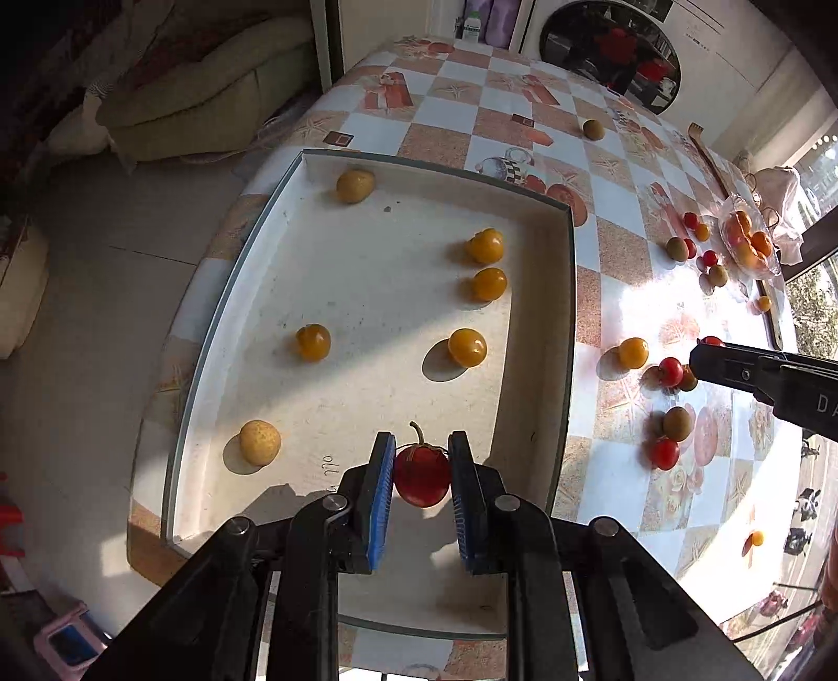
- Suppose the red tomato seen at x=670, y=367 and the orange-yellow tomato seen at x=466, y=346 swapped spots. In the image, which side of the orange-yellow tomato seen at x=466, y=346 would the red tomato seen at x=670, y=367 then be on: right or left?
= left
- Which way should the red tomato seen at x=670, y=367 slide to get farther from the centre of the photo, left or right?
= right
